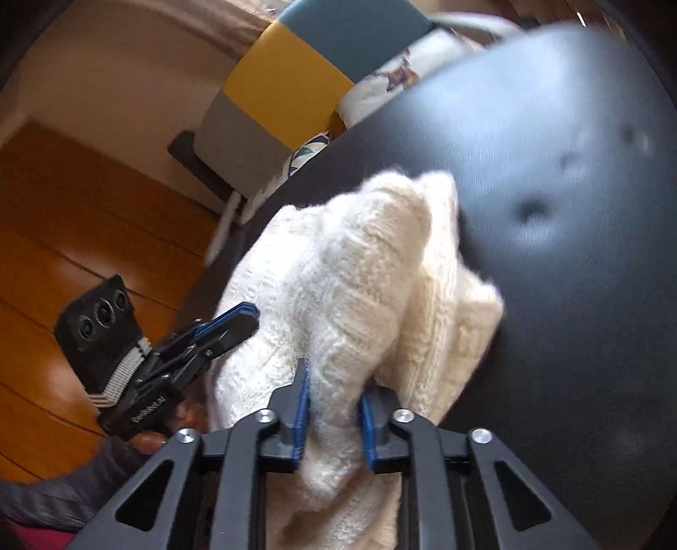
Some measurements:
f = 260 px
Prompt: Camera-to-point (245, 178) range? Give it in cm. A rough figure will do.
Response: Roughly 109cm from the viewpoint.

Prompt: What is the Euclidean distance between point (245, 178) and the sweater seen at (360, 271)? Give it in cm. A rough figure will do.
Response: Roughly 122cm.

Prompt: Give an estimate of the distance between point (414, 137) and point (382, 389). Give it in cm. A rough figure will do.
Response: Roughly 24cm in a straight line.

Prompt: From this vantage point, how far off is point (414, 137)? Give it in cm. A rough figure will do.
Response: That's 22cm.

